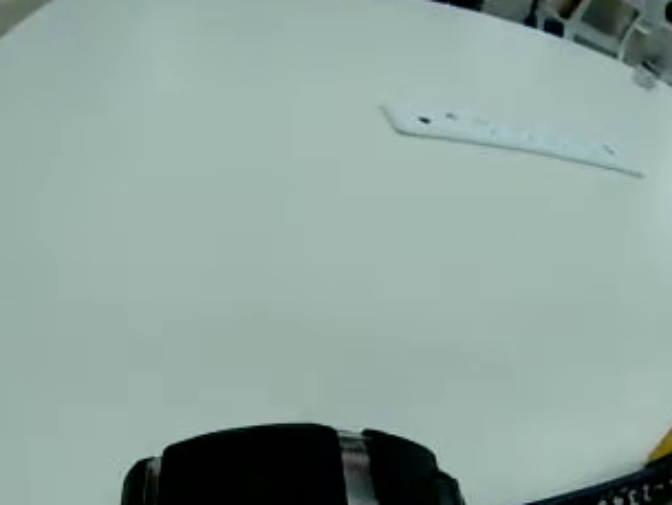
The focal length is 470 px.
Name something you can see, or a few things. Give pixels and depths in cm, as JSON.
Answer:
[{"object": "black tape measure case", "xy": [285, 497], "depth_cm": 7.1}]

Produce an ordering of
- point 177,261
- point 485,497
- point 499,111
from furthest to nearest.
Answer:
1. point 499,111
2. point 177,261
3. point 485,497

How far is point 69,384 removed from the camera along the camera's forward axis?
0.159 m

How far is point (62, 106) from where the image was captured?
31.8cm

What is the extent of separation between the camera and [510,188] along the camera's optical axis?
32.6 centimetres

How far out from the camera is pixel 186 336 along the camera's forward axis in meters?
0.188

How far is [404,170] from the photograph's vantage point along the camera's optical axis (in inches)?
12.35

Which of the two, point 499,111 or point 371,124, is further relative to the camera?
point 499,111

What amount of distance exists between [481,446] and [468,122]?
30.4 cm

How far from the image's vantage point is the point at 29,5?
10.254 feet

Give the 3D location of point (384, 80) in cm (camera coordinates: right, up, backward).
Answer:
(4.8, 16.8, -43.3)

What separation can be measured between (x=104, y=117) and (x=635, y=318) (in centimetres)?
39.3

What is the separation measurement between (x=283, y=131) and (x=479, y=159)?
0.151 metres

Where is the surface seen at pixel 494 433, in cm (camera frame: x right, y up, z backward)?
(6.8, -7.5, -17.9)

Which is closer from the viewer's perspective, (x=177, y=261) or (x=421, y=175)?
(x=177, y=261)

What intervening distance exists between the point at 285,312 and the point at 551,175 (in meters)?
0.272

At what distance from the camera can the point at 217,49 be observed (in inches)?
17.13

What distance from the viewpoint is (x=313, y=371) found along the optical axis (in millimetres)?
187
